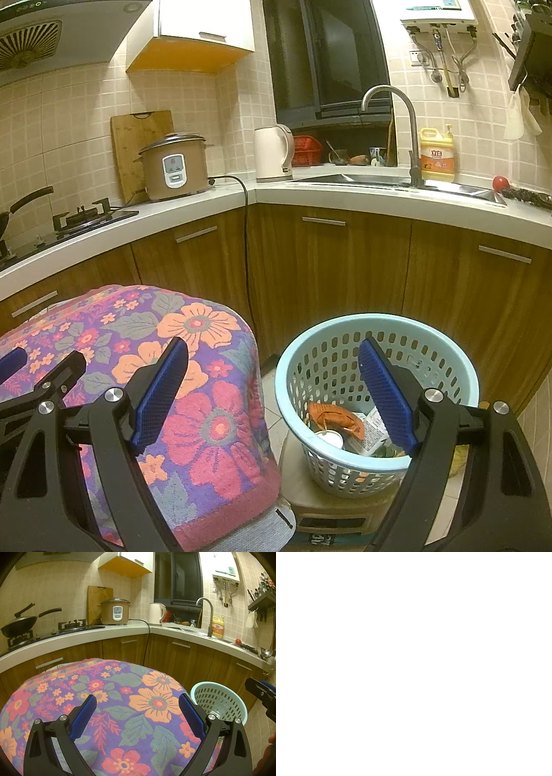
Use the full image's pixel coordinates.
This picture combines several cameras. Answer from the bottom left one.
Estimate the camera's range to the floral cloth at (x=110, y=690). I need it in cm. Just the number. 25.9
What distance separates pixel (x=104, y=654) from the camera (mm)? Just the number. 588
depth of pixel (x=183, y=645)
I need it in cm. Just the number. 69.7
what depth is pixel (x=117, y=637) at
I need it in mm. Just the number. 614
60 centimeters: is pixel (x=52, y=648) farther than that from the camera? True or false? False
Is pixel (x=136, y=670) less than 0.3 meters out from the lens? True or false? False
